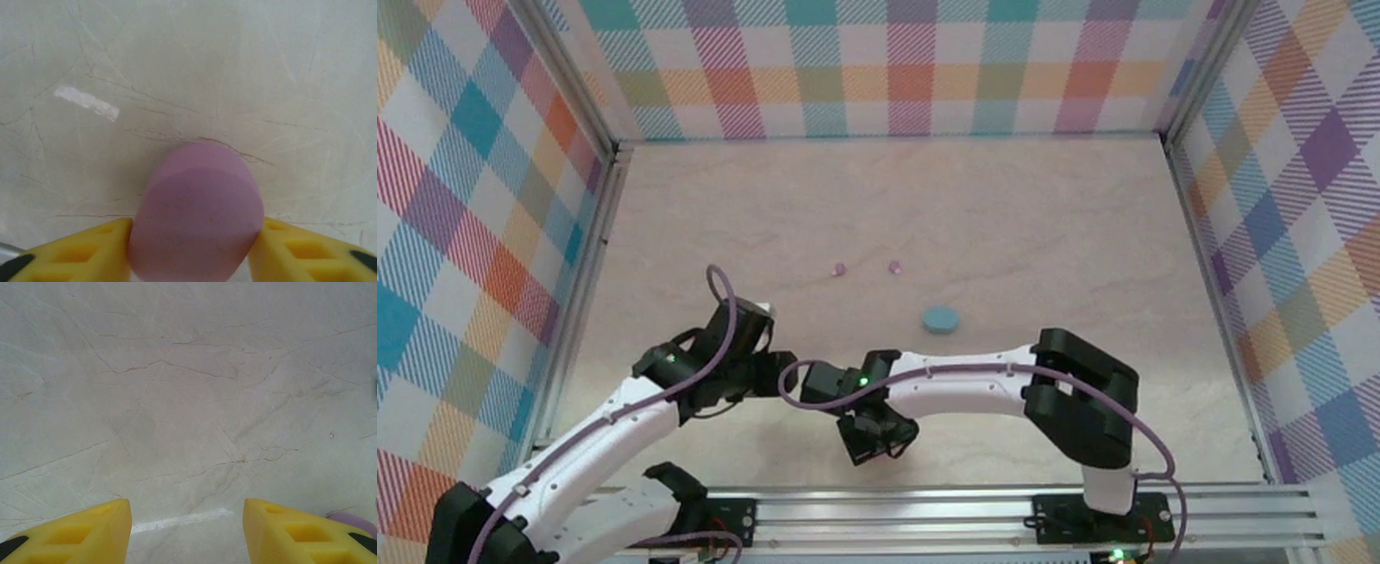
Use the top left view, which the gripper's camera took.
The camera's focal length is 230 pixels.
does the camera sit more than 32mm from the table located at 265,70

yes

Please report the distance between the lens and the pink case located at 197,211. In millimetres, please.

71

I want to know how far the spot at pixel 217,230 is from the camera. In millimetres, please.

74

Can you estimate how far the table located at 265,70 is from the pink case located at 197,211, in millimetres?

52

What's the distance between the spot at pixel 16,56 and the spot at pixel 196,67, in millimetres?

61

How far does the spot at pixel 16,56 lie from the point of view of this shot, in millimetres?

78

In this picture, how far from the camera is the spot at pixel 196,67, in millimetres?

78

